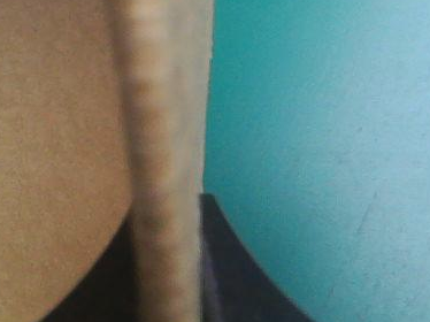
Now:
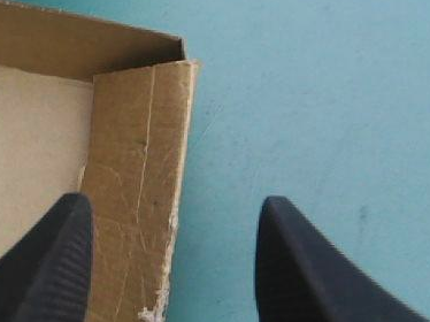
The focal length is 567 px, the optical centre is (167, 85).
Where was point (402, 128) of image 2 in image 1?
out of view
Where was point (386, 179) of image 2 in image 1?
out of view
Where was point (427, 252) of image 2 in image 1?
out of view
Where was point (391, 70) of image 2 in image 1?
out of view
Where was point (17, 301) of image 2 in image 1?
on the gripper
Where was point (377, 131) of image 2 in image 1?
out of view
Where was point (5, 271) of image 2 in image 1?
on the gripper
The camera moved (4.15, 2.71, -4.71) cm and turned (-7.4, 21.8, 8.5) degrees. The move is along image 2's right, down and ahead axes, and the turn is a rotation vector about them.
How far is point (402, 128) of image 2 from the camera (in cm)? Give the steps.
Match in image 1: out of view, so can't triangulate
Depth ≈ 38.0 cm
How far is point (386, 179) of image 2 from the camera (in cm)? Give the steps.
Match in image 1: out of view, so can't triangulate
Depth ≈ 37.2 cm
